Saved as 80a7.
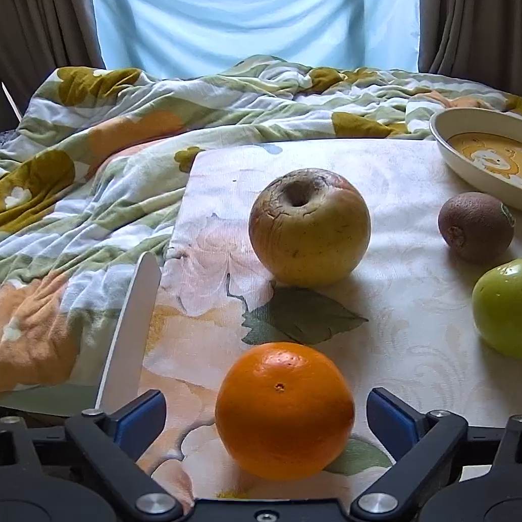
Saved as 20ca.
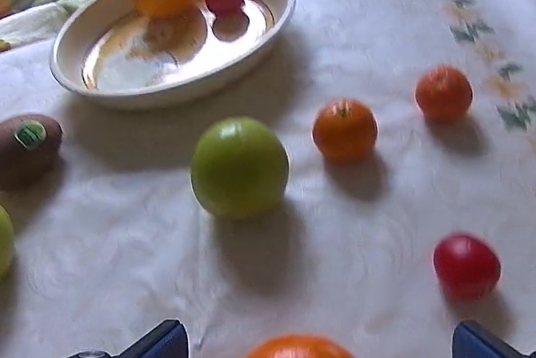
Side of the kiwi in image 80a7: right.
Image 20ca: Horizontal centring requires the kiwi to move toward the right.
